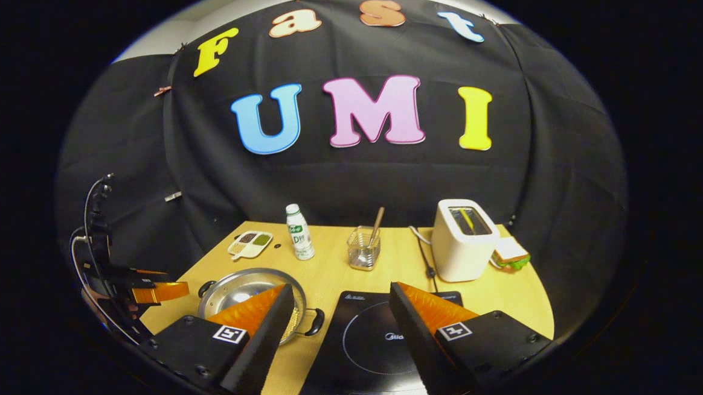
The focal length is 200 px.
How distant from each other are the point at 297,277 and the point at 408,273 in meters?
0.315

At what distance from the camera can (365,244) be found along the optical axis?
546 millimetres

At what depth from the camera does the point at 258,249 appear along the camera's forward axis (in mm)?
606

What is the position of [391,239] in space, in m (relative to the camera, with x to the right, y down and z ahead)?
(0.142, 0.165, 0.656)

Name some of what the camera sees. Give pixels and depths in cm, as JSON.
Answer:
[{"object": "pot", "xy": [236, 290], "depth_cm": 37.3}]

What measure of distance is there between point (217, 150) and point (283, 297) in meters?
0.860

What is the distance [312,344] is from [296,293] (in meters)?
0.140

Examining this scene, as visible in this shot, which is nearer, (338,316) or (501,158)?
(338,316)

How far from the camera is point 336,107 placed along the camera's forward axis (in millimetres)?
674

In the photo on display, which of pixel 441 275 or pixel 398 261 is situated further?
pixel 398 261

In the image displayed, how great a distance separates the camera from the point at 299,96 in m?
0.668

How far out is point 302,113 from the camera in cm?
69.7

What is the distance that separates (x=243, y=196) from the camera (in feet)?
2.650

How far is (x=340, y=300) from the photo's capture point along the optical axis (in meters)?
0.367

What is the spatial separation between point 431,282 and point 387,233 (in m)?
0.292

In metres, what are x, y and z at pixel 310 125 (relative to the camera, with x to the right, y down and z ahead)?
(-0.160, -0.328, 0.718)

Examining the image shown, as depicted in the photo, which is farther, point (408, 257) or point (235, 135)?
point (235, 135)

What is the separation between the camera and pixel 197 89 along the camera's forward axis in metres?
0.551
